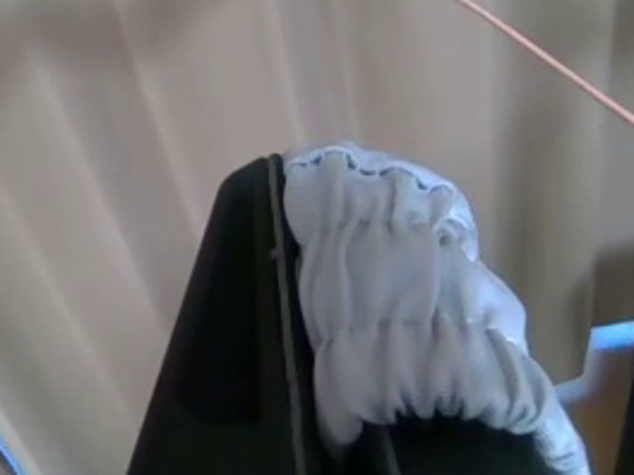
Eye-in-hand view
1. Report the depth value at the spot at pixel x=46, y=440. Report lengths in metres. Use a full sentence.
The range from the camera to the spot at pixel x=46, y=440 is 0.776 m.
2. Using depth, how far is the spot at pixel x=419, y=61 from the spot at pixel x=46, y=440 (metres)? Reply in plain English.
Straight-line distance, the spot at pixel x=419, y=61 to the spot at pixel x=46, y=440: 0.535 m.
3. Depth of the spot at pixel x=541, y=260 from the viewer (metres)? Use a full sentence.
The spot at pixel x=541, y=260 is at a depth of 1.055 m.
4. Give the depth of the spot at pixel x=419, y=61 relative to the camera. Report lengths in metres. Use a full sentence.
Along the camera's viewing axis, the spot at pixel x=419, y=61 is 0.780 m out.
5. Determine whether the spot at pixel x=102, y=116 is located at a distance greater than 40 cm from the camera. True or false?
True.
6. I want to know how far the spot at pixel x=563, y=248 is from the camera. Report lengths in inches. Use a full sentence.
Looking through the camera, the spot at pixel x=563, y=248 is about 41.3 in away.
